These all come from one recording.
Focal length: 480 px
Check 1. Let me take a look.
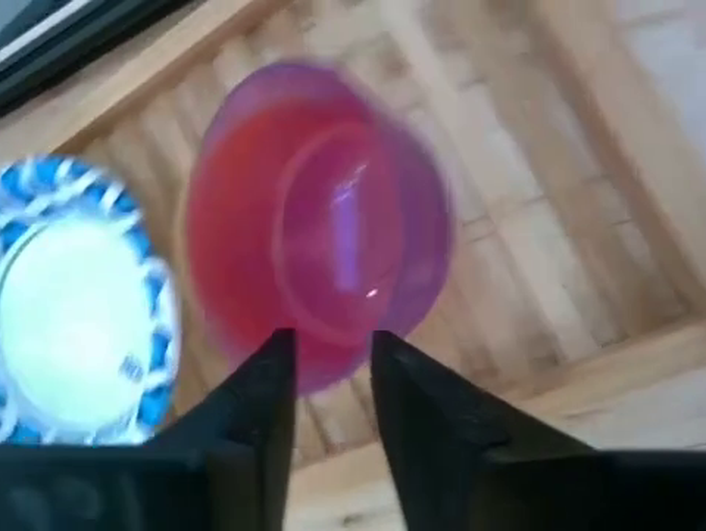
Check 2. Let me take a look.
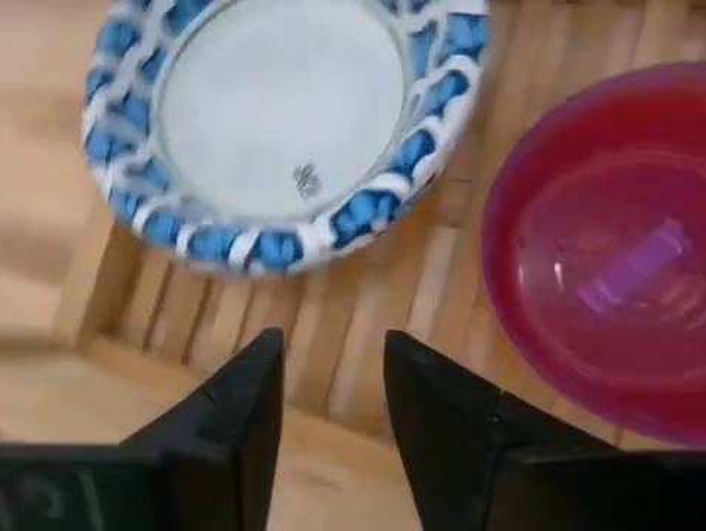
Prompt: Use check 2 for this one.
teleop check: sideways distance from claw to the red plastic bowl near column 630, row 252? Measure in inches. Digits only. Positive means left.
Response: -4.9

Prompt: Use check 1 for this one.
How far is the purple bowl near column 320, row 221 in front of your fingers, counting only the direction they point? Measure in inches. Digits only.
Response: 4.3

